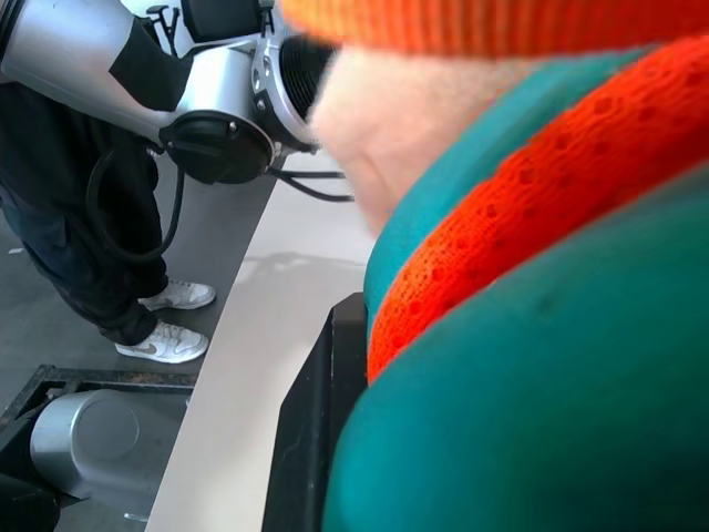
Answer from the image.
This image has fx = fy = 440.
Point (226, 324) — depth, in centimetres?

Roughly 33.7 cm.

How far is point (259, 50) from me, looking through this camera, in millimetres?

Point (259, 50) sits about 243 mm away.

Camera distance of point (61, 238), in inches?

Roughly 32.4 in from the viewpoint.

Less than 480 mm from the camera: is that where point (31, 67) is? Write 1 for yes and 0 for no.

1

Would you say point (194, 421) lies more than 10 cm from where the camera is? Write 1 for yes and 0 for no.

1

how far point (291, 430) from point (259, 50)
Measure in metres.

Straight line: 0.232 m.

